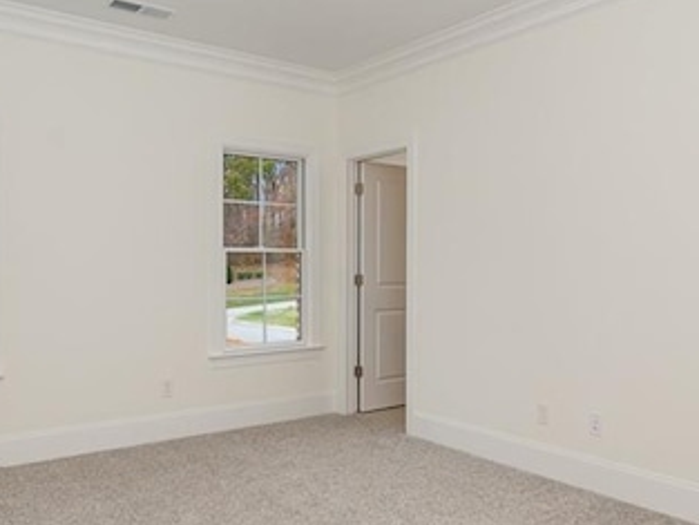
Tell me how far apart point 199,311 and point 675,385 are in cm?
305

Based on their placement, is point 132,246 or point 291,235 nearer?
point 132,246

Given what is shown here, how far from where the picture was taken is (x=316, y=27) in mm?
4515

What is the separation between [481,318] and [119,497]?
92.8 inches

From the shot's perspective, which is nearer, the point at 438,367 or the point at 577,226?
the point at 577,226

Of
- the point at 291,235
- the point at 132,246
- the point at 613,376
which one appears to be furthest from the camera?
the point at 291,235

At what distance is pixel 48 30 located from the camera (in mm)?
4283

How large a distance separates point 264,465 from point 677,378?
232 centimetres

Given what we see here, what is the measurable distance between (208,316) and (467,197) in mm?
1982

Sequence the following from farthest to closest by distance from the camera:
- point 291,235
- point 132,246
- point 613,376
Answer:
point 291,235 > point 132,246 > point 613,376

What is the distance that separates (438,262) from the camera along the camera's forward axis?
188 inches

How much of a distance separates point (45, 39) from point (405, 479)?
3395 mm

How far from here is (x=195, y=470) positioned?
13.4 ft

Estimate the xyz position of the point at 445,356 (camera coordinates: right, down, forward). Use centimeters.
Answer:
(64, 63, 472)

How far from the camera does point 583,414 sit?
386 cm

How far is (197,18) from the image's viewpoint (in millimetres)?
4364

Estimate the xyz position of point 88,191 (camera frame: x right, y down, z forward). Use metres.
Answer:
(-1.67, -0.45, 4.46)

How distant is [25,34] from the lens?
4225 mm

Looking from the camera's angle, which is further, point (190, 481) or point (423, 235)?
point (423, 235)

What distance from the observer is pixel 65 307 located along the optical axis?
4.37 metres

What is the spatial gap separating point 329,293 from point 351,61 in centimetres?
179

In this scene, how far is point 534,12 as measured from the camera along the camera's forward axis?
4.08 metres

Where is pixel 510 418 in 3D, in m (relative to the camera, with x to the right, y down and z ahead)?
(0.97, 0.95, 4.27)
